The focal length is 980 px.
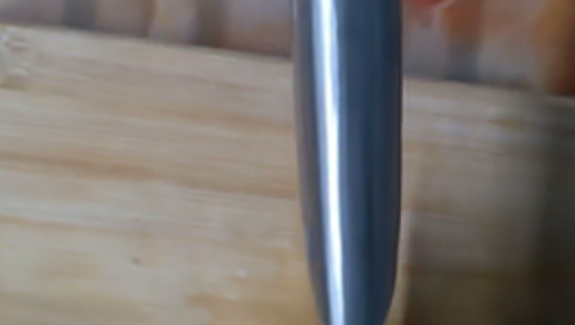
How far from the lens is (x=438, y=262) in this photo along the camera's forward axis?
296mm

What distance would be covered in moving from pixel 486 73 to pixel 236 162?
8.3 centimetres

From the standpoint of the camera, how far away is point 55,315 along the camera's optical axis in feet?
1.006

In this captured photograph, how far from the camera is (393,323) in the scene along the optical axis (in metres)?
0.300

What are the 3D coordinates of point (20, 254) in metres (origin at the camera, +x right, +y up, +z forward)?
(-0.080, -0.027, 0.305)

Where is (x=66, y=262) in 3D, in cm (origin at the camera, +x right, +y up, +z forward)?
(-6.6, -3.0, 30.4)

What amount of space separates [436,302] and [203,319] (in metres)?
0.071

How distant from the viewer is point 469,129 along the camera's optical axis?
0.291 metres

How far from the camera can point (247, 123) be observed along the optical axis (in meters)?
0.295

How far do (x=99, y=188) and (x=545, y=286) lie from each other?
13.8cm

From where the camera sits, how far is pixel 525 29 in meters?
0.301

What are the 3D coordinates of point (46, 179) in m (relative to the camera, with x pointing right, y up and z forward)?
(-0.071, -0.005, 0.301)

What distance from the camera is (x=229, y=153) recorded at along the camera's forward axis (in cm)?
29.6

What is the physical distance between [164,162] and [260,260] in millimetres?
41

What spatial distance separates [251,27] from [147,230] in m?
0.070

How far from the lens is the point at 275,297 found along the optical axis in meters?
0.301

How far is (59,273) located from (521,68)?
155mm

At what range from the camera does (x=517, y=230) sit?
0.962 feet
